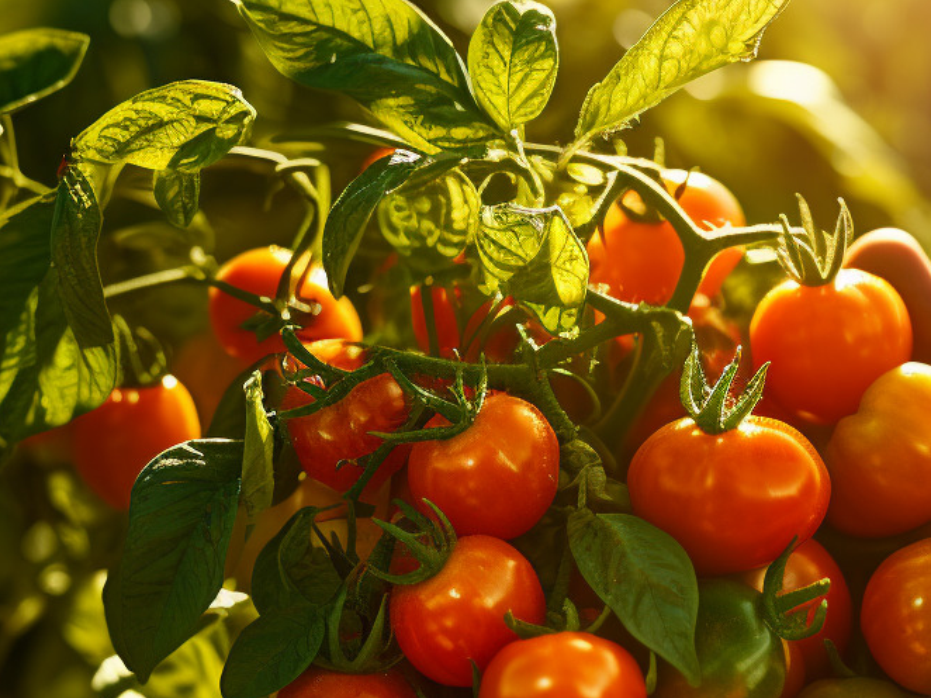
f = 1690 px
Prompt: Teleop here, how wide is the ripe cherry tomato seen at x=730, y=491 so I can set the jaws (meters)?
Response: Approximately 0.035 meters.

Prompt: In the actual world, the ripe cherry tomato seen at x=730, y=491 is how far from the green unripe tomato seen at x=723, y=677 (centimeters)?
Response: Approximately 3.2 centimeters.

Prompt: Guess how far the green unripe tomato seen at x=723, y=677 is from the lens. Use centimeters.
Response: Approximately 29.3 centimeters.

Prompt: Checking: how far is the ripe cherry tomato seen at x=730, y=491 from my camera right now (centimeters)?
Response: Approximately 29.1 centimeters.

